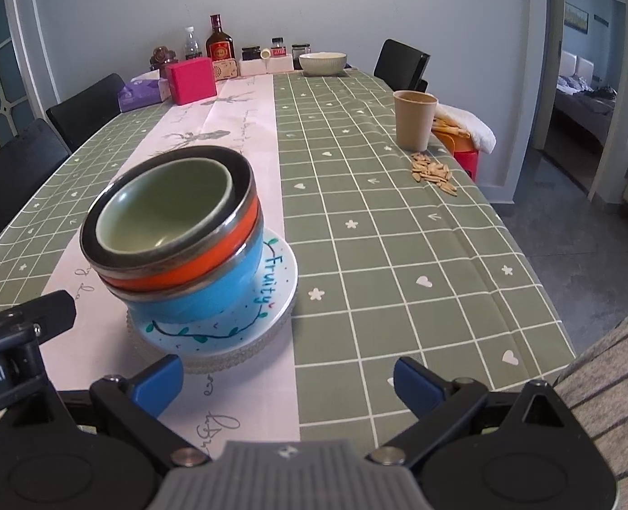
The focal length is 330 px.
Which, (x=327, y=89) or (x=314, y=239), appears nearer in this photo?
(x=314, y=239)

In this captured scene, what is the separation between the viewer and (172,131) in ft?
2.141

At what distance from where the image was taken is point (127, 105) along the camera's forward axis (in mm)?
870

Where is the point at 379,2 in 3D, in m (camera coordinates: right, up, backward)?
(0.259, 0.941, -0.983)

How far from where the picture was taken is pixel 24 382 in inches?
2.80

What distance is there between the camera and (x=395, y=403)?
21.4cm

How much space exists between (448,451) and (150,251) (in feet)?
0.554

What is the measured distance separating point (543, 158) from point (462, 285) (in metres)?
2.873

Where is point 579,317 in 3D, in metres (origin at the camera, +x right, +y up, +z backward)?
(1.163, -0.243, -1.121)

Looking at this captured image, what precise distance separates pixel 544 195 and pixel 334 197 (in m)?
2.104

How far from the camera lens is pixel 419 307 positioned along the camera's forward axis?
0.911ft

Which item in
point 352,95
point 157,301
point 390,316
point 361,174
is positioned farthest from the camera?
point 352,95

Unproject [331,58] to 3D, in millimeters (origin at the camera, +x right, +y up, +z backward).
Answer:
(62, 586, -887)

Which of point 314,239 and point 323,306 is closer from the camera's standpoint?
point 323,306

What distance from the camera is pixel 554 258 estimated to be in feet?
4.593

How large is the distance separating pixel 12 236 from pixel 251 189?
0.510 metres

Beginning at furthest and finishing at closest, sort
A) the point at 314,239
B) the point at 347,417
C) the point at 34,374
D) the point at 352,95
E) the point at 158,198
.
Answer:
the point at 352,95 → the point at 314,239 → the point at 158,198 → the point at 347,417 → the point at 34,374

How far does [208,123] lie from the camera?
2.186 feet

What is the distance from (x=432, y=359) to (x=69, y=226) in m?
0.492

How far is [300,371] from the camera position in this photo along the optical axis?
23.6 centimetres

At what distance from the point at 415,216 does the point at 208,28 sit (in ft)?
3.645

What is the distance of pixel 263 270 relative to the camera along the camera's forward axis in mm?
284
